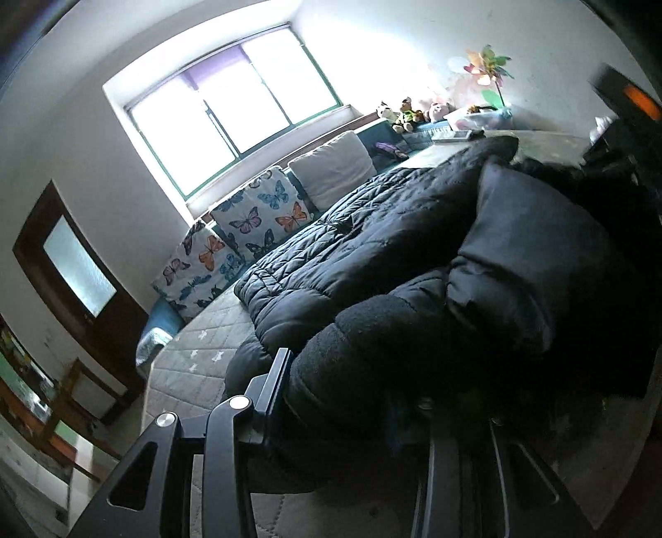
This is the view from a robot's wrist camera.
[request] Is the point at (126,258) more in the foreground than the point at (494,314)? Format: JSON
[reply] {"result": false}
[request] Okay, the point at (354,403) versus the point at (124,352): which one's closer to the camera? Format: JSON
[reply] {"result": "point at (354,403)"}
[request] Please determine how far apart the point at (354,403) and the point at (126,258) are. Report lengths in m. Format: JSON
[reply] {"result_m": 2.02}
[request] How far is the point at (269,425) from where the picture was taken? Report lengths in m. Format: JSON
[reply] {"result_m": 0.07}
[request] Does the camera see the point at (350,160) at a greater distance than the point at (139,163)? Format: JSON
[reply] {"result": true}
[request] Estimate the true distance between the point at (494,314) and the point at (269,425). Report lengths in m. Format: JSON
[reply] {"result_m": 0.10}
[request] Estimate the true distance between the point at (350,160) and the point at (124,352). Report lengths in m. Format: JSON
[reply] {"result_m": 2.68}
